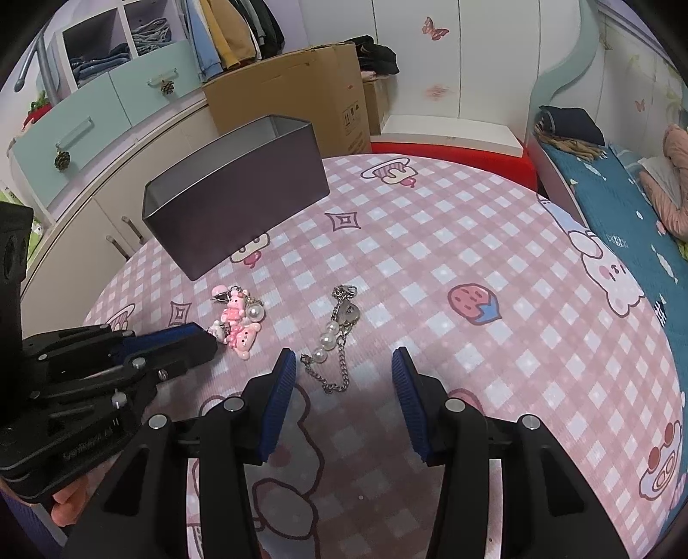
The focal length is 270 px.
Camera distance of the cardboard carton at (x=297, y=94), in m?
0.582

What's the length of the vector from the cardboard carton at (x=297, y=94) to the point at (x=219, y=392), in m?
0.746

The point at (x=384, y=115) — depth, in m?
1.036

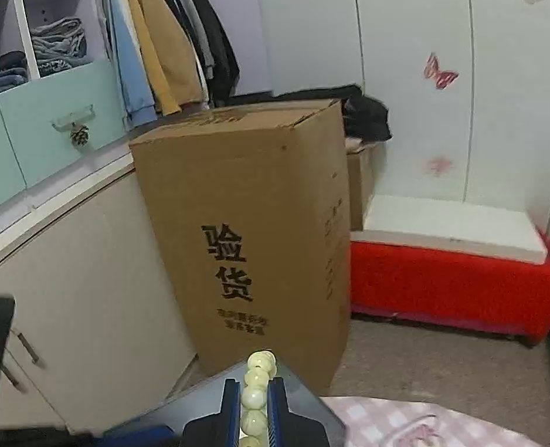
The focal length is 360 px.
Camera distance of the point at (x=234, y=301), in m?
0.936

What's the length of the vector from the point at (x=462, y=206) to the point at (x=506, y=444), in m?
1.193

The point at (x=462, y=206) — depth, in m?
1.247

